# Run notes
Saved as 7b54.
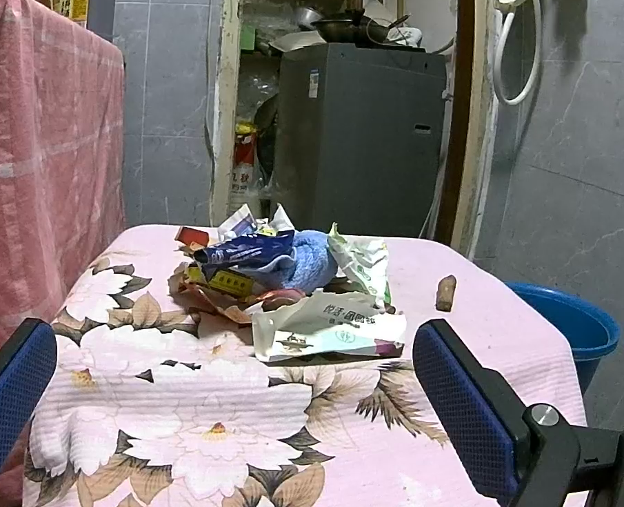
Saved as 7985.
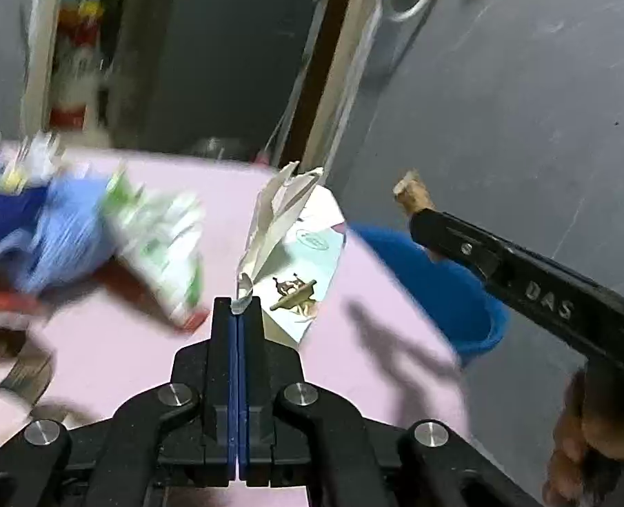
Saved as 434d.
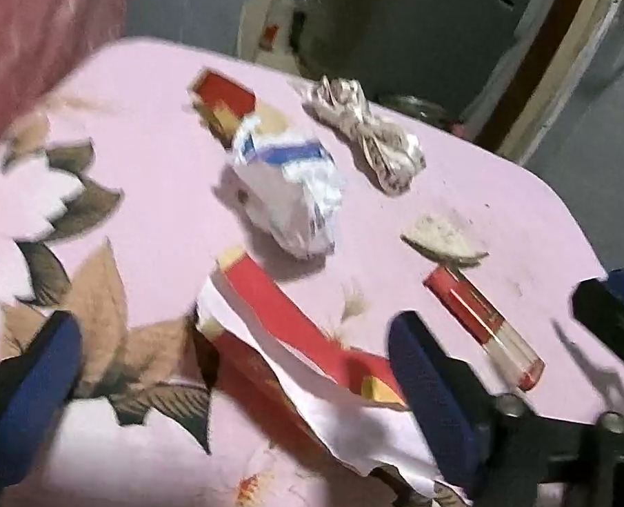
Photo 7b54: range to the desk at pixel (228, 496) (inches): 7.4
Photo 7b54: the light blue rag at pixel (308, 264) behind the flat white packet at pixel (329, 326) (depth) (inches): 2.2
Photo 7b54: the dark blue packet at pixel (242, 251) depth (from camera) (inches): 11.9
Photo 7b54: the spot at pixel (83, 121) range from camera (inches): 17.0
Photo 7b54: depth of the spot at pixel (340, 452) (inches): 9.2
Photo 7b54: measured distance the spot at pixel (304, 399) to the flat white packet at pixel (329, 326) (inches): 2.4
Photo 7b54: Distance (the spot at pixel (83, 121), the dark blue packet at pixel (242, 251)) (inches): 11.7
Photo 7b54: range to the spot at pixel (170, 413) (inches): 9.4
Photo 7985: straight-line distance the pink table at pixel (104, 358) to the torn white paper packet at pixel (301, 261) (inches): 5.4
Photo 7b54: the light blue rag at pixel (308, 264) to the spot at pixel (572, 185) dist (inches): 35.7
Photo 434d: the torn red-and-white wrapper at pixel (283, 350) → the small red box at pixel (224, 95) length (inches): 6.1
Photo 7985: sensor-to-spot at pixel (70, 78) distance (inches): 53.3
